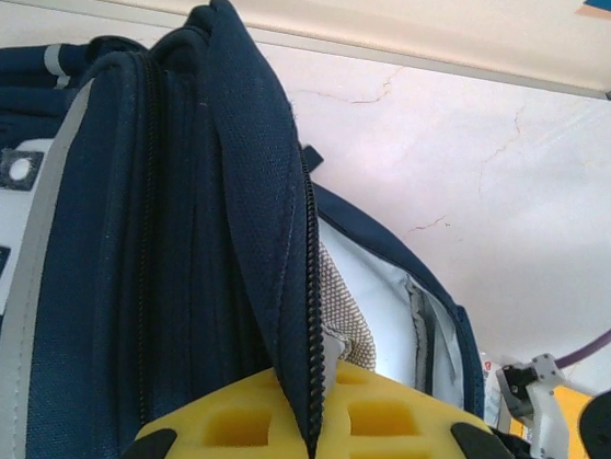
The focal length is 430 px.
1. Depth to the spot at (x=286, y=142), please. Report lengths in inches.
3.3
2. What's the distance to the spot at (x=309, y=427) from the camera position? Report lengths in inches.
2.5
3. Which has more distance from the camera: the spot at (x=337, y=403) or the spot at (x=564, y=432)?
spot at (x=564, y=432)
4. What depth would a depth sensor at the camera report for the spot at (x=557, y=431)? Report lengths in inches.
13.2
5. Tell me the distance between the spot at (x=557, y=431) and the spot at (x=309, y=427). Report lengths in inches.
14.1
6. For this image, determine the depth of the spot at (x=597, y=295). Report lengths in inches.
22.6
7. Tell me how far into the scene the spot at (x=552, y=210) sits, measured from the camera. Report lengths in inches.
23.3
